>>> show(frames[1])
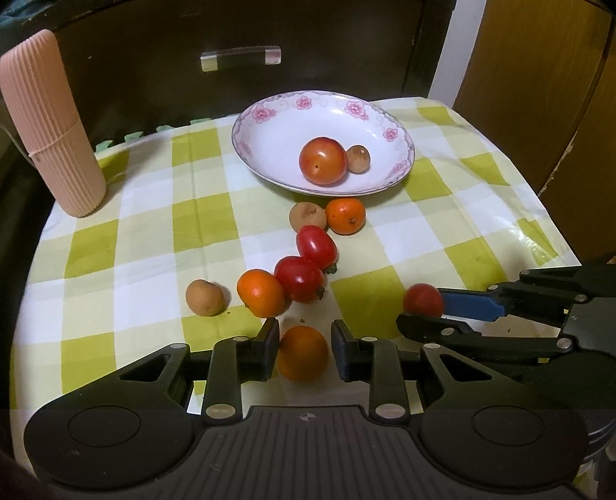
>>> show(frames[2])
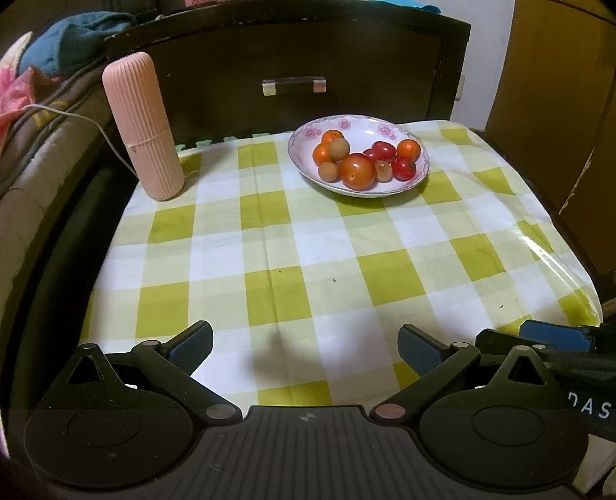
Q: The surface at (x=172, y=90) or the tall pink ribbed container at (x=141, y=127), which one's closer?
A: tall pink ribbed container at (x=141, y=127)
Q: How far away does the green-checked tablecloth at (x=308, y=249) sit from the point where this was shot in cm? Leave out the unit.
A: 29.9
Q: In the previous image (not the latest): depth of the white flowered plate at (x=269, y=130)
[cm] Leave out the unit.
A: 29.8
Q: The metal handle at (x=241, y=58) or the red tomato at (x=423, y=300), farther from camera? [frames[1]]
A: metal handle
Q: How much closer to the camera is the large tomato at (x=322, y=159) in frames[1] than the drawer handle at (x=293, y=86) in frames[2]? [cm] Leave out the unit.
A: 11.9
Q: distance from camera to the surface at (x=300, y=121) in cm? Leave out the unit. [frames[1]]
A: 31.6
